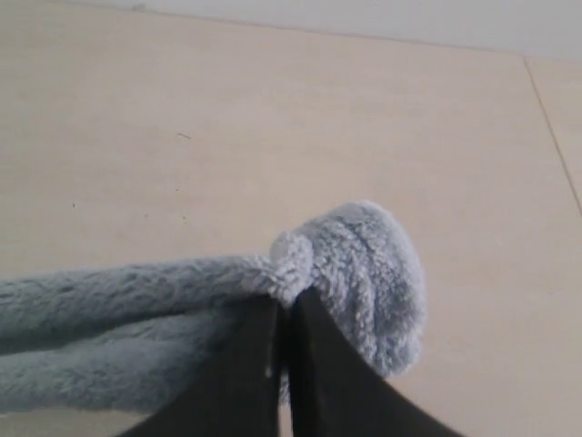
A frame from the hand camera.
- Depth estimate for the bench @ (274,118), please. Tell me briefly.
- The distance between the lens and the bench @ (274,118) is 22 in.
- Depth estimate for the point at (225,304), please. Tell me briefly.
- The distance between the lens and the point at (225,304) is 5 in.
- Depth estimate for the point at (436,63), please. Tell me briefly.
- The distance between the lens and the point at (436,63) is 26 in.
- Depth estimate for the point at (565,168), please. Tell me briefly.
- The distance between the lens and the point at (565,168) is 22 in.
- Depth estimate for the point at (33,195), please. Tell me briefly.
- The distance between the lens and the point at (33,195) is 19 in.
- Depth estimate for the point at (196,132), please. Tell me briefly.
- The distance between the lens and the point at (196,132) is 21 in.
